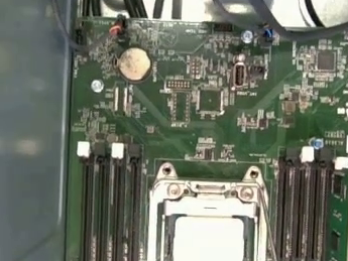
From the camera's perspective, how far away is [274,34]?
258mm

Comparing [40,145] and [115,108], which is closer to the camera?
[40,145]

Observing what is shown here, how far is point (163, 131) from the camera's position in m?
0.258

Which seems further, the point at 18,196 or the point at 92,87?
the point at 92,87

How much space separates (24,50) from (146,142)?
98mm

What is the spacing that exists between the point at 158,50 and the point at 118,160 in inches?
2.97

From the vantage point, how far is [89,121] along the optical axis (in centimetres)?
25.9

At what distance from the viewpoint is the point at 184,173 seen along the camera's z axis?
0.257 meters

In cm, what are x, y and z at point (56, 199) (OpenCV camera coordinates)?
(-7.1, 4.1, 24.2)

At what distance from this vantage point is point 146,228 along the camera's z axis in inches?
10.08

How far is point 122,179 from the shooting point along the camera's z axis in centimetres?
25.6

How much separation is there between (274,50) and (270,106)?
0.121 ft

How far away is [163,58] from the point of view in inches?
10.19

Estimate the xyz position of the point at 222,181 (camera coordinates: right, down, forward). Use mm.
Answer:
(31, 32, 254)

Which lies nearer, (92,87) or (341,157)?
(341,157)

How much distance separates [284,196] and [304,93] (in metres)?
0.068

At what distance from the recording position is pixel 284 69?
257 millimetres
